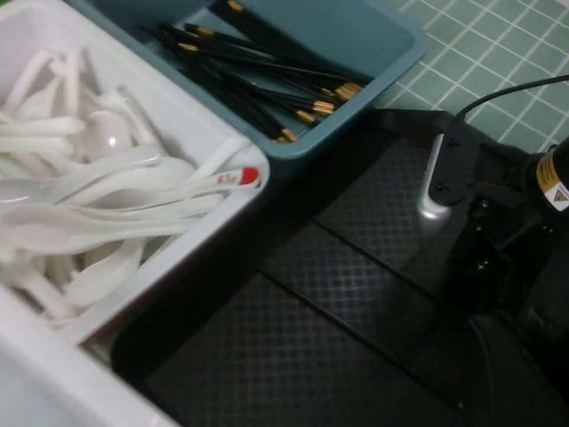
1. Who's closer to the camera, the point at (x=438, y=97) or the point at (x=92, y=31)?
point at (x=92, y=31)
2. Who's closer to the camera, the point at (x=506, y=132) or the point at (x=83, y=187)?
point at (x=83, y=187)
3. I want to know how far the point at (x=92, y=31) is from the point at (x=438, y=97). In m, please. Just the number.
0.378
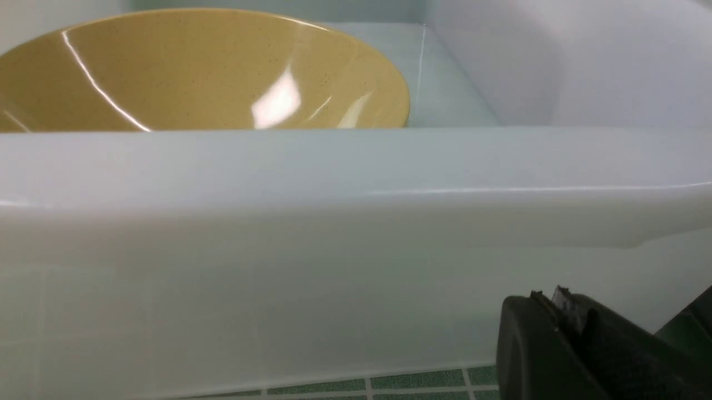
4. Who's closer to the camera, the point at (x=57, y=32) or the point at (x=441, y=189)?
point at (x=441, y=189)
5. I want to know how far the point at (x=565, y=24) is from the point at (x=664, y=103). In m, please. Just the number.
0.109
